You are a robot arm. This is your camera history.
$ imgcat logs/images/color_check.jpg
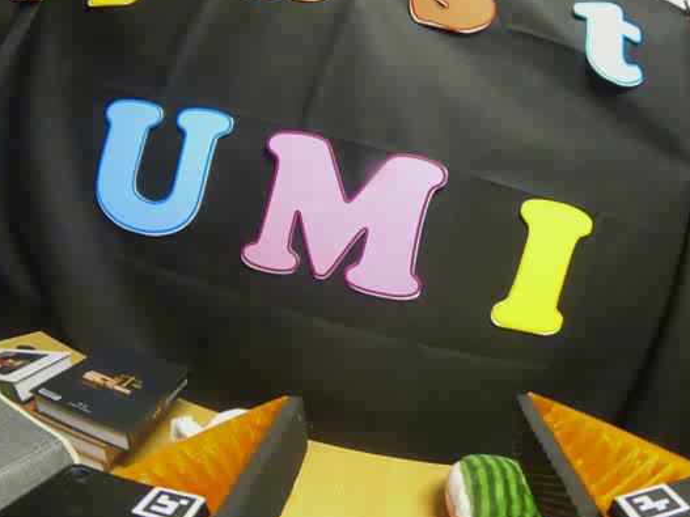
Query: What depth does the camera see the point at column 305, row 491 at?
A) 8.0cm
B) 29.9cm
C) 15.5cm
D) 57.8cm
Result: D
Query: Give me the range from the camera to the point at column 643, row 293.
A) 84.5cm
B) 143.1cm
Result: A
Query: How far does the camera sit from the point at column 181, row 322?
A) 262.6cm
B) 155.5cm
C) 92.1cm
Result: C
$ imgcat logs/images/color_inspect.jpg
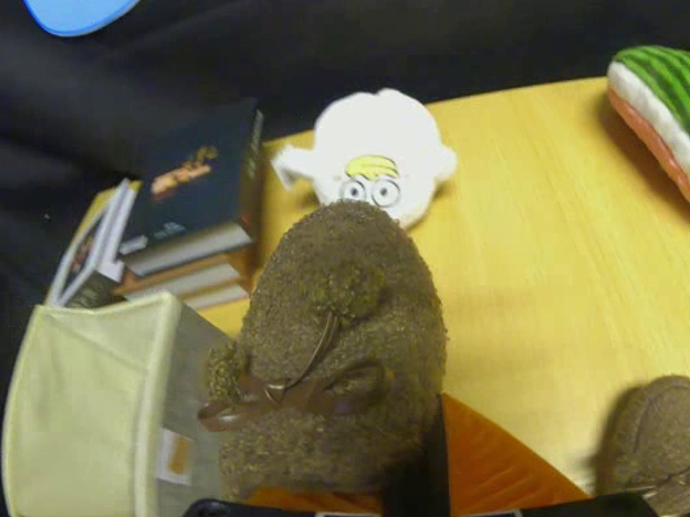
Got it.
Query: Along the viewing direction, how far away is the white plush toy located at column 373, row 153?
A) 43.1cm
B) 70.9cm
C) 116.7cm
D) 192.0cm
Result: A
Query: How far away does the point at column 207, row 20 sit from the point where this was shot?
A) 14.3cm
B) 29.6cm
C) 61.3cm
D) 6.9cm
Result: C
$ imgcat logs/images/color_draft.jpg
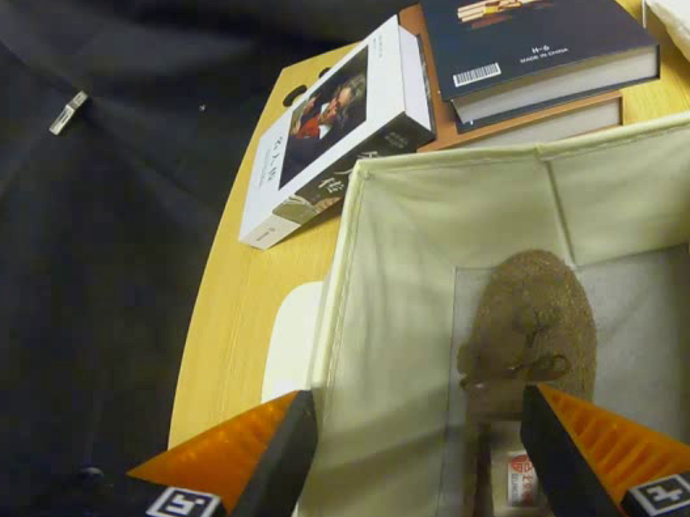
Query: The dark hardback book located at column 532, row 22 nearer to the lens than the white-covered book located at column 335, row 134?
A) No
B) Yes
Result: B
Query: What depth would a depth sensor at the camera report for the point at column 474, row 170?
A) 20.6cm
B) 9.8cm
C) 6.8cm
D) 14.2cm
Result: A
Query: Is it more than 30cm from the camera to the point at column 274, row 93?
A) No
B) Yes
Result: B
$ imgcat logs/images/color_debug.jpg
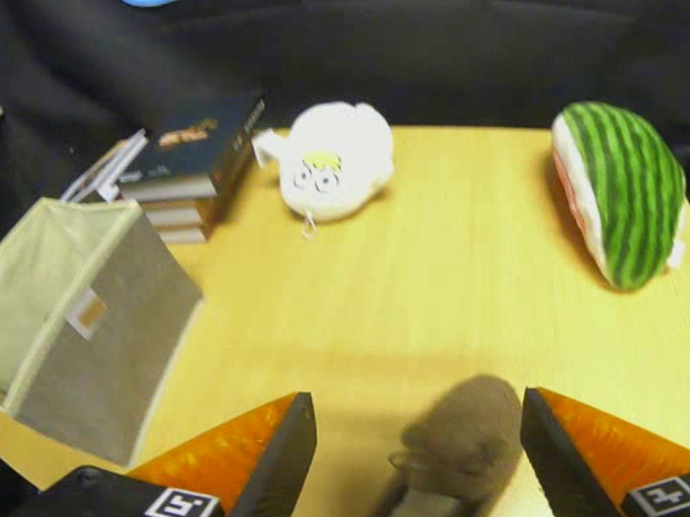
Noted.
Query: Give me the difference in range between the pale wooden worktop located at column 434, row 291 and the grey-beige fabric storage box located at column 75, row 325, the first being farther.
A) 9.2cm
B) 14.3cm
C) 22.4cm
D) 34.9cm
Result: B
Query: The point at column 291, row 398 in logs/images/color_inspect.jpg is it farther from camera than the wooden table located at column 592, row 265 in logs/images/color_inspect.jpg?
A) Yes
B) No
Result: B
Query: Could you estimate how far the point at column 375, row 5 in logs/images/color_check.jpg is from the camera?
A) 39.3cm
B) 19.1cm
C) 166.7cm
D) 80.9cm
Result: D
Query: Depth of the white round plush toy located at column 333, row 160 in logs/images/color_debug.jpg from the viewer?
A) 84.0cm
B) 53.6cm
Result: B
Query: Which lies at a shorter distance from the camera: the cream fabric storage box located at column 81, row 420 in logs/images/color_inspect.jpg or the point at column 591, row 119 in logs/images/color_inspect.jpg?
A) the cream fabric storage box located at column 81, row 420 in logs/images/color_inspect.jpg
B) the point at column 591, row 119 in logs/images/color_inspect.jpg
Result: A
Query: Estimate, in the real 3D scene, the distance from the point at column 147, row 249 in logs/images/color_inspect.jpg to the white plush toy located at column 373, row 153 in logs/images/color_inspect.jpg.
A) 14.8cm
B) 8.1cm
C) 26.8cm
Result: C
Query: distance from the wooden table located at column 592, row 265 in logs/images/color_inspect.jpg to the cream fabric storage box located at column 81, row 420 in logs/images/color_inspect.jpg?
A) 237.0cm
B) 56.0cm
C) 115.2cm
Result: B
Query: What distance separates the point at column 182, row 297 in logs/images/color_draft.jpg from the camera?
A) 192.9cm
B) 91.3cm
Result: B
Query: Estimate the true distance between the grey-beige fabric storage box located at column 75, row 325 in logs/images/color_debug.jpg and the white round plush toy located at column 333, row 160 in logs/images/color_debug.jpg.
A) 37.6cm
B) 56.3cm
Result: A
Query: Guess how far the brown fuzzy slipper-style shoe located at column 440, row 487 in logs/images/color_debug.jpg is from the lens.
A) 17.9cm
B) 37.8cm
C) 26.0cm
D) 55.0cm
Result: C
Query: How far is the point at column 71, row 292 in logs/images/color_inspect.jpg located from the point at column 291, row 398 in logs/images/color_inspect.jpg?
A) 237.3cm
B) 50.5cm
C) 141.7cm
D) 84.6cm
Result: B
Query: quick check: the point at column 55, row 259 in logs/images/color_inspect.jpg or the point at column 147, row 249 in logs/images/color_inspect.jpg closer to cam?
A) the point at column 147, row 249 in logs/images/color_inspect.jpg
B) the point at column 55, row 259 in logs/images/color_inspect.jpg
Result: A
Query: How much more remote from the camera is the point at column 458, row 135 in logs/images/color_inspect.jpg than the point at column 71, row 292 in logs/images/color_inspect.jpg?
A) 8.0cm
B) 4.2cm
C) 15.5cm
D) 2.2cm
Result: A
